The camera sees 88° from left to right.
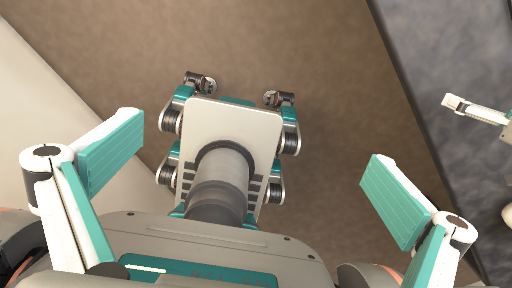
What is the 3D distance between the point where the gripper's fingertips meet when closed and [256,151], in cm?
68.4

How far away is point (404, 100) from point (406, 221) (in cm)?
142.0

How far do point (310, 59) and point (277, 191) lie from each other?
65.7 centimetres

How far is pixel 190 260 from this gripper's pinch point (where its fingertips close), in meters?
0.277

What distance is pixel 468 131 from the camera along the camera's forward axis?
0.623 m

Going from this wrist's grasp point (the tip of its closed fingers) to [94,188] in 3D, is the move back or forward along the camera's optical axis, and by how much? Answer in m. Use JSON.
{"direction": "back", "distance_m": 0.053}

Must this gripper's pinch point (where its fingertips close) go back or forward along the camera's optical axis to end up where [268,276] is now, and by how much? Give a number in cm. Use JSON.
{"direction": "forward", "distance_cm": 20.1}

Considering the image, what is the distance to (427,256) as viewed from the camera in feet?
0.315

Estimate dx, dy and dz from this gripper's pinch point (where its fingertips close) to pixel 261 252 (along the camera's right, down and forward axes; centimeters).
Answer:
(0.7, 17.1, 25.9)

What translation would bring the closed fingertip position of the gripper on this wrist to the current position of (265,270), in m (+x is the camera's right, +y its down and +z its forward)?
(0.012, 0.180, 0.216)

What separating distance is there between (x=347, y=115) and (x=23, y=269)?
134.0 cm

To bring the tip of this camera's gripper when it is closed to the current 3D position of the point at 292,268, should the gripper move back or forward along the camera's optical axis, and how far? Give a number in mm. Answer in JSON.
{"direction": "forward", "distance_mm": 234}

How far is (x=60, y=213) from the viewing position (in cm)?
8.7

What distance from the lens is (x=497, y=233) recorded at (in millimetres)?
760

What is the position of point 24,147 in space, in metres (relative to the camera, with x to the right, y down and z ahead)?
(-0.850, 0.013, 0.984)

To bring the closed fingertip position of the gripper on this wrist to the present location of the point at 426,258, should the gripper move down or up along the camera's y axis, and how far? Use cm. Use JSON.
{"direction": "down", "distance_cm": 3.7}

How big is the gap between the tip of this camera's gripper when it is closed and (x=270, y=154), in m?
0.690

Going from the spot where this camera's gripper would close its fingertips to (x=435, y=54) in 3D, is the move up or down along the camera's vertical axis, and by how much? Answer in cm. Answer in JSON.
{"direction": "up", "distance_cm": 18.6}

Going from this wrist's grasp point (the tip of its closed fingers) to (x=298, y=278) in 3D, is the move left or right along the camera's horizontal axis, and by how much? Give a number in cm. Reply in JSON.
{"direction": "right", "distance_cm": 6.0}

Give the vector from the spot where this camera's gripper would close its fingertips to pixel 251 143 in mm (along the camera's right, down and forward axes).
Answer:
(-16, -5, 671)
